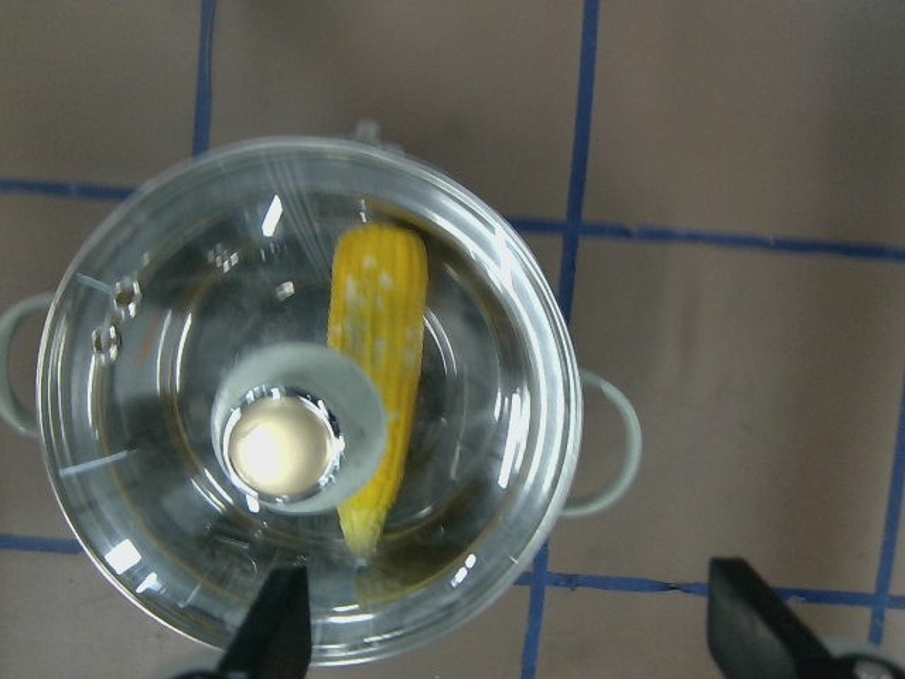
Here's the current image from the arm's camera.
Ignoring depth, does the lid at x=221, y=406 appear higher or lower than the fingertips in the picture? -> In the picture, the lid at x=221, y=406 appears higher than the fingertips.
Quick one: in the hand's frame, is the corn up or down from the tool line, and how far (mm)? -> Just 64 millimetres up.
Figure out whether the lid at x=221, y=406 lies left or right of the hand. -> That's left.
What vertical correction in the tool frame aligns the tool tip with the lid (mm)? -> Target offset 23 millimetres up.
